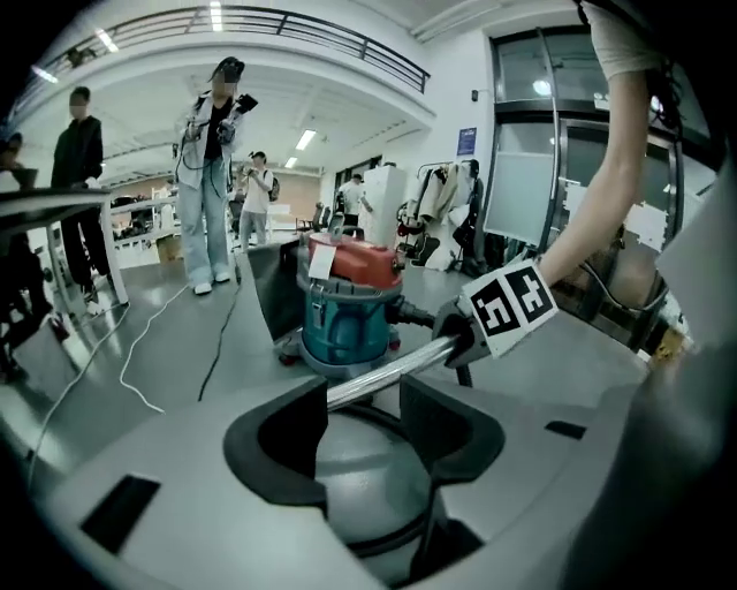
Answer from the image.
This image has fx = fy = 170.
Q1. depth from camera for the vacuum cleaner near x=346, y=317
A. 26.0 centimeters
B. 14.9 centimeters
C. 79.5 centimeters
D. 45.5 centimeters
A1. D. 45.5 centimeters

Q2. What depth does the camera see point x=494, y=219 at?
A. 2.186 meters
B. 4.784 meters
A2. A. 2.186 meters

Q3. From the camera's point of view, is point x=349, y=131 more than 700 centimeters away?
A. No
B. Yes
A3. A. No

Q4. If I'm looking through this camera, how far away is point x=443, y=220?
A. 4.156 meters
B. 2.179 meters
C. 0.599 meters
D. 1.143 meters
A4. B. 2.179 meters

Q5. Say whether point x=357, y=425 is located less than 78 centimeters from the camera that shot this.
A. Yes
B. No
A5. A. Yes

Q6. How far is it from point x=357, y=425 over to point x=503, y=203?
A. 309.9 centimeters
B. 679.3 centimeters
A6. A. 309.9 centimeters

